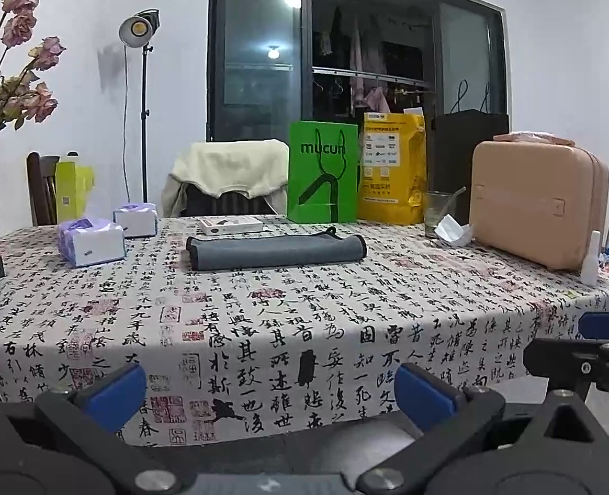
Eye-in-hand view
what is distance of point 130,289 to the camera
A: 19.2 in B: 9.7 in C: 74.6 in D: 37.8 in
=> A
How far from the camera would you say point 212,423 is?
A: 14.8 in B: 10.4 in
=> A
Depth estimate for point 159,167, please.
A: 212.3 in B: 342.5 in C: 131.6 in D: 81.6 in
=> D
